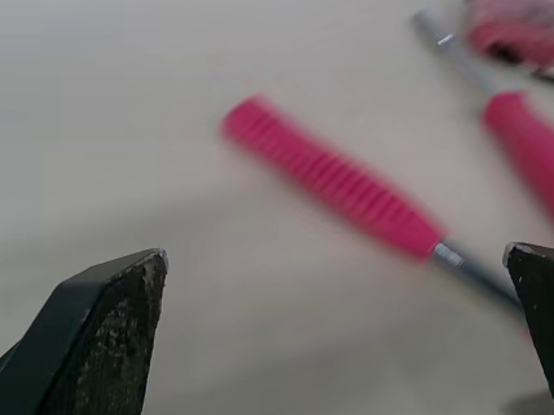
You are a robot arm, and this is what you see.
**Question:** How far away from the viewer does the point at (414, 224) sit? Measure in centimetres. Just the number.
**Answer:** 16.8

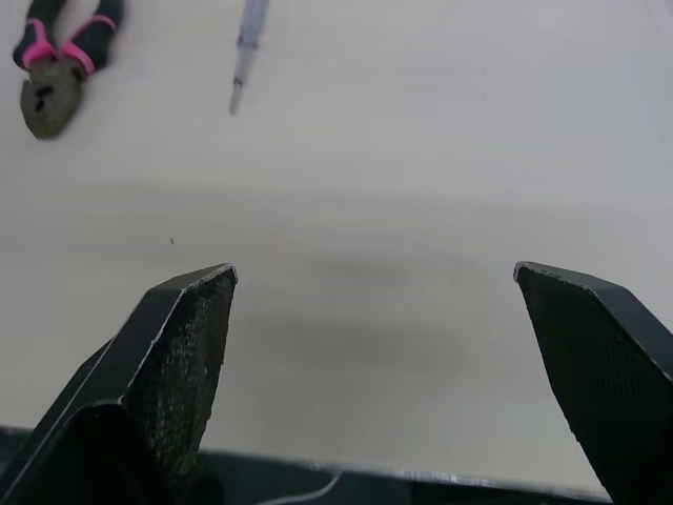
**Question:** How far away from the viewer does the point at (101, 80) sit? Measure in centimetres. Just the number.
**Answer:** 23.9

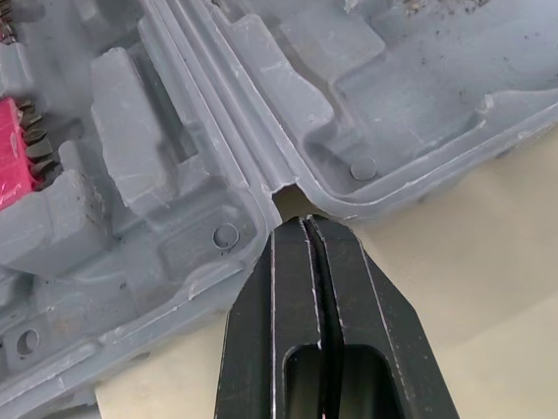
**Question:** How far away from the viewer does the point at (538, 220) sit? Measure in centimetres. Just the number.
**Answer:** 10.8

